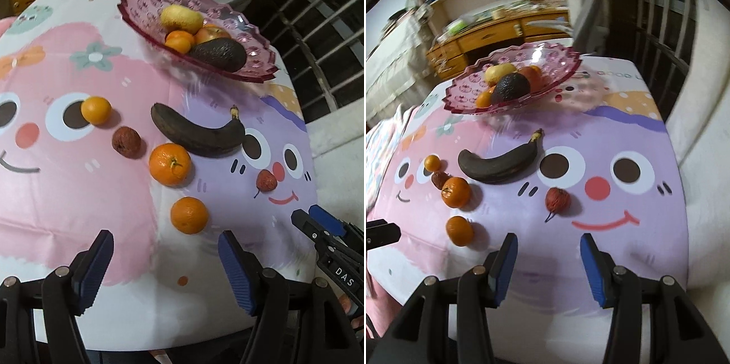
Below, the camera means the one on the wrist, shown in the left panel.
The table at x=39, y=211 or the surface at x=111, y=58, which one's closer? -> table at x=39, y=211
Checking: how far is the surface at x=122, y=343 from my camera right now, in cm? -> 16.2
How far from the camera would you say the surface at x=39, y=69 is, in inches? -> 7.2
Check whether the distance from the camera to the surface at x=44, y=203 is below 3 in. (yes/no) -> no
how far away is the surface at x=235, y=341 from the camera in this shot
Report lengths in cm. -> 20.8
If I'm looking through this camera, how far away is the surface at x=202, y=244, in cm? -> 22.2
